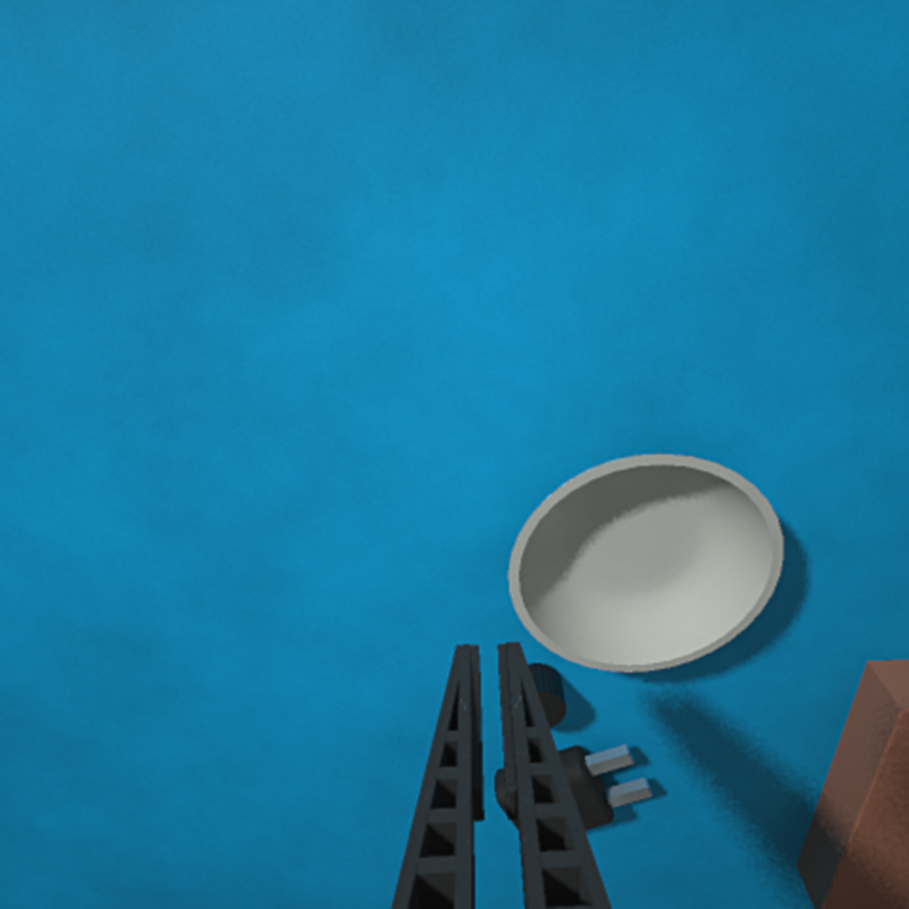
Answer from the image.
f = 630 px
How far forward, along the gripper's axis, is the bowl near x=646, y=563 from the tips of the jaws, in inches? About 2.2 inches.
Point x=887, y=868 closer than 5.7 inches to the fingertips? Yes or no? No.
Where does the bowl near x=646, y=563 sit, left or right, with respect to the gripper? Right.
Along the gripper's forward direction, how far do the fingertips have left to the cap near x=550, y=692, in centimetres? About 5.1 centimetres.
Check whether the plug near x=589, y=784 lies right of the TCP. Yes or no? Yes.
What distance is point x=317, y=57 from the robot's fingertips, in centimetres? About 13.8 centimetres.
